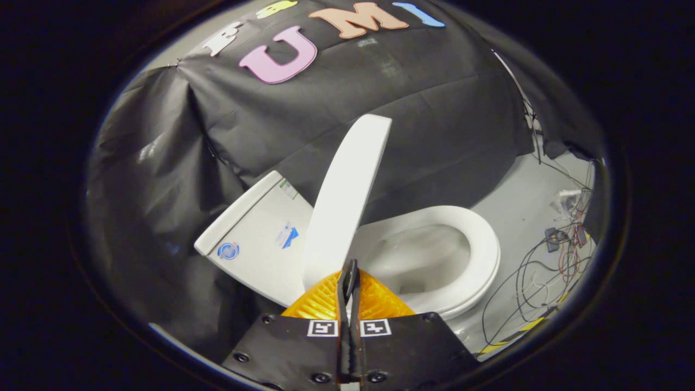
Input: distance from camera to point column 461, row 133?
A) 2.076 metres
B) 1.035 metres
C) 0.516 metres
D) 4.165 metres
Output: C) 0.516 metres
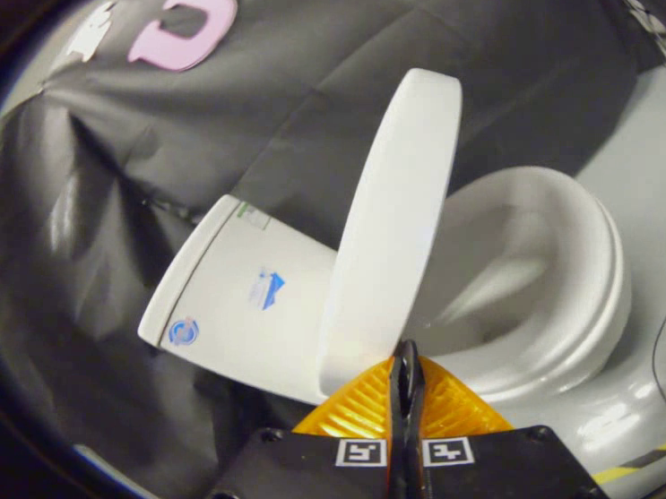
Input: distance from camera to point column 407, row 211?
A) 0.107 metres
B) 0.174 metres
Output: A) 0.107 metres
